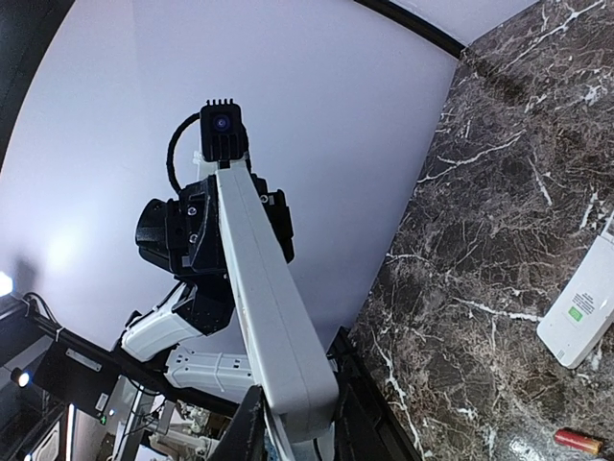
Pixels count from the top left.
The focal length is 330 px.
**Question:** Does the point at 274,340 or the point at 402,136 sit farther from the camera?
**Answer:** the point at 402,136

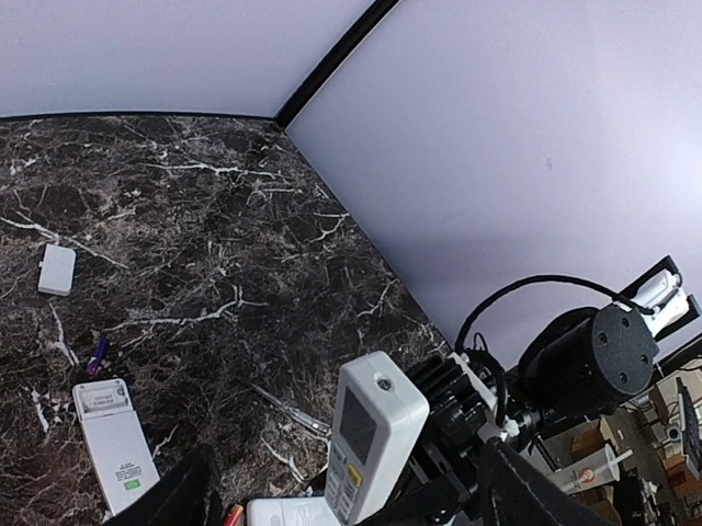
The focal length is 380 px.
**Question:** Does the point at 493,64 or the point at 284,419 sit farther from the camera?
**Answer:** the point at 493,64

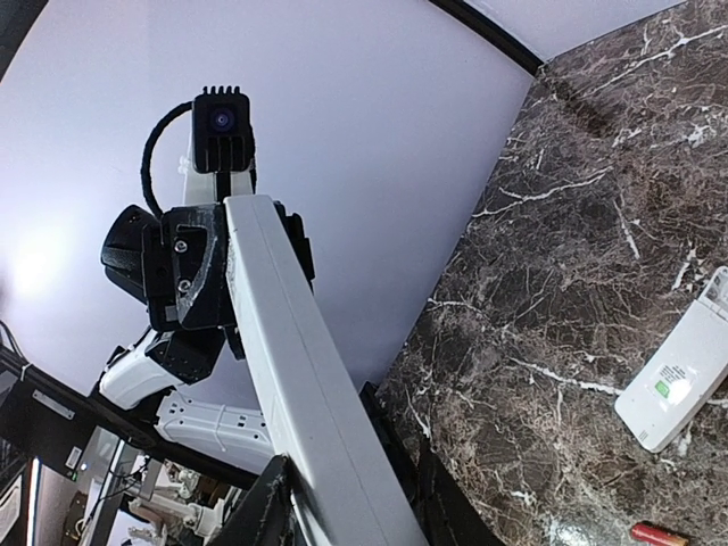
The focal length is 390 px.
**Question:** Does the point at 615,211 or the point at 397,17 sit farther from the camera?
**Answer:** the point at 397,17

